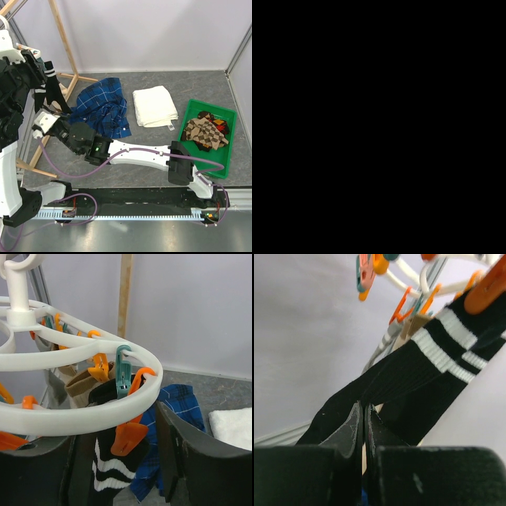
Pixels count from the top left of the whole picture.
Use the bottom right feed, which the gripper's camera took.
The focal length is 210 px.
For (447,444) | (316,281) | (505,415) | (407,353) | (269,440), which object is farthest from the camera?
(447,444)

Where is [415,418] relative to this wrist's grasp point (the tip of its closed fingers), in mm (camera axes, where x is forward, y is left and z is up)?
(39, -42, -14)

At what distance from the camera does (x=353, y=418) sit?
0.371 ft

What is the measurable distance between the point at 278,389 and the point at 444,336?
0.47 m

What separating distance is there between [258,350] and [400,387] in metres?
0.37

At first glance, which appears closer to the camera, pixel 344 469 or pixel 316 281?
pixel 344 469

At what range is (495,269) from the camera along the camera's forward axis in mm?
123

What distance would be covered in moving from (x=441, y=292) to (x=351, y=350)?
0.37 metres

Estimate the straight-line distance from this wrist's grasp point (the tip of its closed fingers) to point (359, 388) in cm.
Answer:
1.6

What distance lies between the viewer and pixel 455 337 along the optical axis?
0.443ft

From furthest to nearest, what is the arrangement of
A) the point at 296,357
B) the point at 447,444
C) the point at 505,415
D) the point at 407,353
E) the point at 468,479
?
the point at 447,444, the point at 505,415, the point at 296,357, the point at 407,353, the point at 468,479

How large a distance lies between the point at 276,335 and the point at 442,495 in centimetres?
44.9

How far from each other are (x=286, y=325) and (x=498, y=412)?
607mm

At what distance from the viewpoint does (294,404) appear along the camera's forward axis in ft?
1.88

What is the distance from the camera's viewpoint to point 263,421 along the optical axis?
52.0cm

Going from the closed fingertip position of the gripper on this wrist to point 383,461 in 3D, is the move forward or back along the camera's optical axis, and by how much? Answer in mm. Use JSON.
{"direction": "back", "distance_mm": 114}

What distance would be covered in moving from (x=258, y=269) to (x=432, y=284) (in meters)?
0.51

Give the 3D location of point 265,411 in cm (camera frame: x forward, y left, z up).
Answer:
(50.5, 29.4, -8.0)

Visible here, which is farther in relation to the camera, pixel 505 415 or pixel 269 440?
pixel 505 415

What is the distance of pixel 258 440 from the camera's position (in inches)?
21.21

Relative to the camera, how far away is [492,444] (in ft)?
2.07

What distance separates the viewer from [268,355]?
41.9 centimetres

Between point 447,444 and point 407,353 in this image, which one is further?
point 447,444

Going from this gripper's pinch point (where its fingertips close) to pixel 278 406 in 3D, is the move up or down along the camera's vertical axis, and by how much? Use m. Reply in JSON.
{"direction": "down", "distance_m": 0.049}

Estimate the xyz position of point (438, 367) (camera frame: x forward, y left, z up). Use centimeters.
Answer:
(13.9, -3.9, 0.8)

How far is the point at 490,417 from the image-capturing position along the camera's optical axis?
623mm

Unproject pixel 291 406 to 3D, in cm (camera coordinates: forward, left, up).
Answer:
(56.6, 25.1, -7.5)
